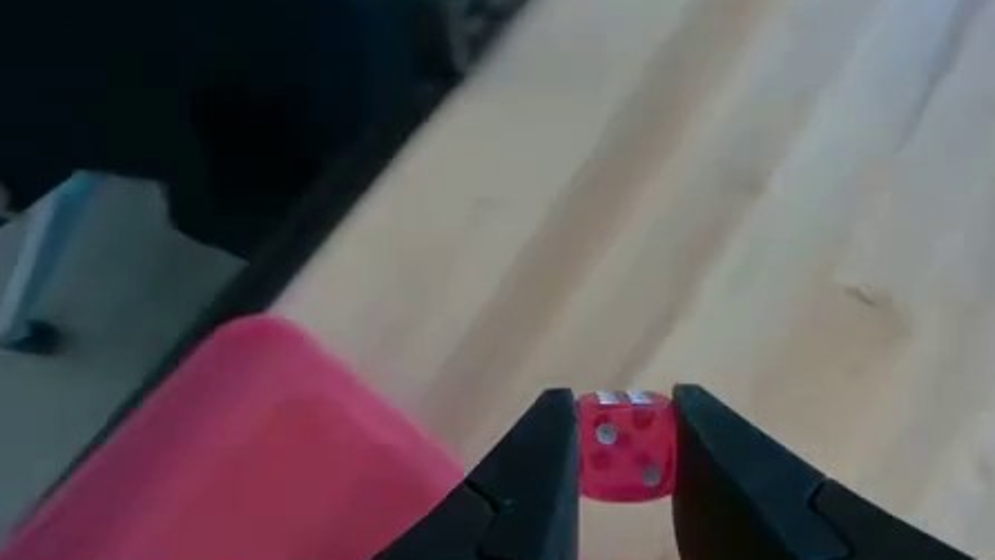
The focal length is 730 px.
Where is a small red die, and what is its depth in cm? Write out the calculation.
Position in the image: (628, 418)
Endpoints: (625, 393), (625, 500)
Span in the image = 500 - 393 = 107 px
Real span ≈ 1.5 cm
Depth = focal length × real span / span in the image = 730 × 1.5 / 107 = 10.2 cm
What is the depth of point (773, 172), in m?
0.336
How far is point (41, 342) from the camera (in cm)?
107.8
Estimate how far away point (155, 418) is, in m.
0.220
